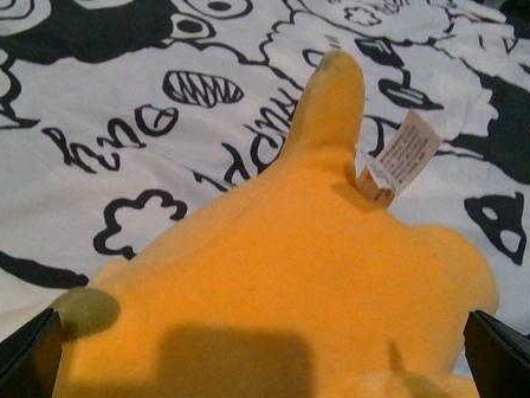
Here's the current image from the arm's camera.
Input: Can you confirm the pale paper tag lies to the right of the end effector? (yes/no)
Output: yes
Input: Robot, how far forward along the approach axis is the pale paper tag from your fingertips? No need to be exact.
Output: 0.10 metres
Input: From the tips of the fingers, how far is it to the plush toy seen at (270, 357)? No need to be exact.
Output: 0.04 metres
